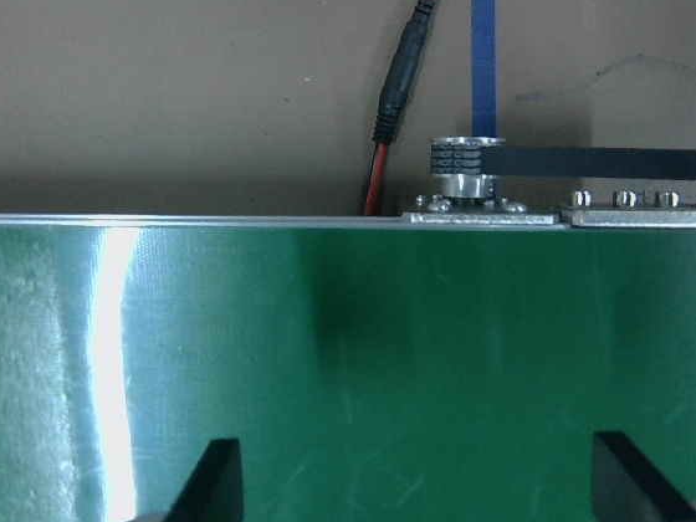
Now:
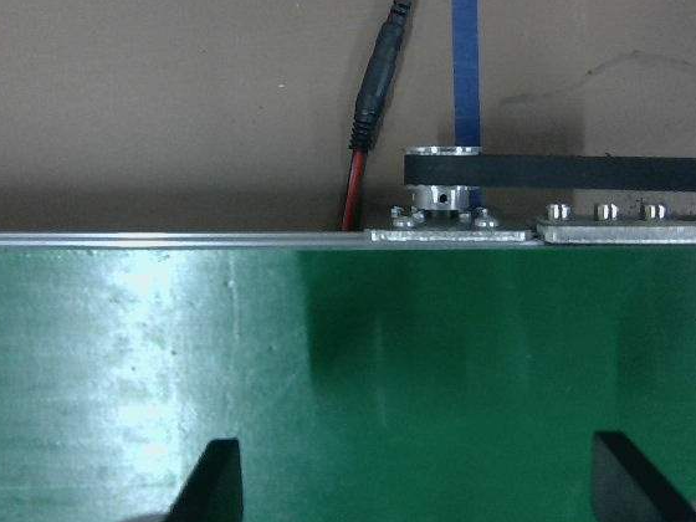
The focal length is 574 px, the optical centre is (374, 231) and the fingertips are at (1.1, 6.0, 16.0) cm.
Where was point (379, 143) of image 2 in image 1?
[400, 136]
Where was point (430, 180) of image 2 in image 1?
[457, 169]
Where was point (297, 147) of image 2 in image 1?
[322, 138]
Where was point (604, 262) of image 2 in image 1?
[629, 244]
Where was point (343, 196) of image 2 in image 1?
[365, 186]
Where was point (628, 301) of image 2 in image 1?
[649, 282]
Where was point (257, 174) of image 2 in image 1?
[282, 164]
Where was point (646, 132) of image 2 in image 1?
[649, 129]
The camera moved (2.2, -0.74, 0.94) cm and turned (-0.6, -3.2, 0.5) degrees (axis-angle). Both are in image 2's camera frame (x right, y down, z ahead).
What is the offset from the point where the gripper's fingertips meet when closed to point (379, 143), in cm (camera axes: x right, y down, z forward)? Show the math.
Same point in image 1: (400, 136)
Lens distortion: small
With the camera's turn undone = (400, 136) rotated by (0.6, 3.2, -0.5) degrees = (431, 129)
Shift in x = 431 - 379 = 52 px
Pixels from centre = 431 - 374 = 57 px
Depth = (focal length · move right - pixels from centre · move ahead) / shift = (574 · 2.2 - 57 · 0.94) / 52 = (1262.8 - 53.58) / 52 = 1209.22 / 52 = 23.3 cm
Right of the camera = (x - centre x) · depth / focal length = (379 - 374) · 23.3 / 574 = 0.2 cm
Down from the camera = (y - centre y) · depth / focal length = (143 - 231) · 23.3 / 574 = -3.6 cm
From the fingertips = (right, down, depth) - fingertips = (0.2, -3.6, 23.3) - (1.1, 6.0, 16.0) = (-0.9, -9.6, 7.3) cm
Between the fingers? no
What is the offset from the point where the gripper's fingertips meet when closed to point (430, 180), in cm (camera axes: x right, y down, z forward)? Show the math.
Same point in image 1: (457, 169)
Lens distortion: small
With the camera's turn undone = (457, 169) rotated by (0.6, 3.2, -0.5) degrees = (490, 161)
Shift in x = 490 - 430 = 60 px
Pixels from centre = 490 - 374 = 116 px
Depth = (focal length · move right - pixels from centre · move ahead) / shift = (574 · 2.2 - 116 · 0.94) / 60 = (1262.8 - 109.04) / 60 = 1153.76 / 60 = 19.2 cm
Right of the camera = (x - centre x) · depth / focal length = (430 - 374) · 19.2 / 574 = 1.9 cm
Down from the camera = (y - centre y) · depth / focal length = (180 - 231) · 19.2 / 574 = -1.7 cm
From the fingertips = (right, down, depth) - fingertips = (1.9, -1.7, 19.2) - (1.1, 6.0, 16.0) = (0.8, -7.7, 3.2) cm
Between the fingers? no
